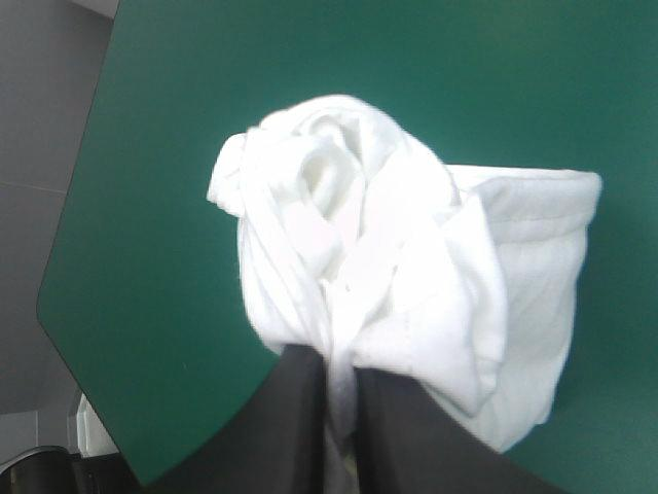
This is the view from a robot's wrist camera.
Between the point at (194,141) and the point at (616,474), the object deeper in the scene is the point at (194,141).
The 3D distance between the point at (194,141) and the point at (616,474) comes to 43 centimeters.
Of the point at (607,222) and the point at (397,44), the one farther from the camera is the point at (397,44).
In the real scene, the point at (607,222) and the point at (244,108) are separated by 32 centimeters, point to point.
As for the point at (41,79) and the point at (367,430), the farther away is the point at (41,79).
